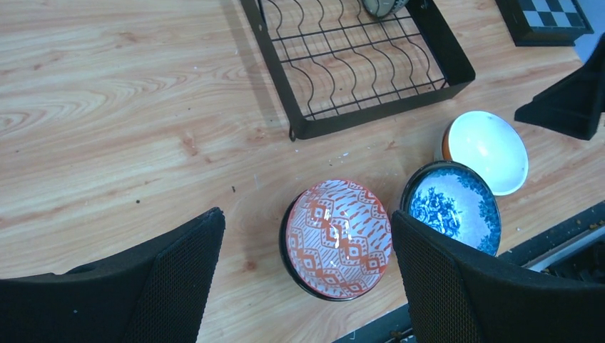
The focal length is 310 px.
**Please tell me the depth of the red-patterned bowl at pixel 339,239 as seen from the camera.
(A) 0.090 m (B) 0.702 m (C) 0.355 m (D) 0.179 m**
(C) 0.355 m

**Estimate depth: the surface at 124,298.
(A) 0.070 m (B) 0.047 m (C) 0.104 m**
(A) 0.070 m

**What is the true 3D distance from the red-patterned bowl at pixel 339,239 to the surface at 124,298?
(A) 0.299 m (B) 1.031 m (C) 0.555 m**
(A) 0.299 m

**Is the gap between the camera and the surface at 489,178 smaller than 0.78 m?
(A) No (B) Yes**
(B) Yes

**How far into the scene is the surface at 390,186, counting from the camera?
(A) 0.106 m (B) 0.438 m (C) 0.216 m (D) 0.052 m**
(B) 0.438 m

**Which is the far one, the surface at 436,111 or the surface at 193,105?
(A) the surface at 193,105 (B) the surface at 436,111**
(B) the surface at 436,111

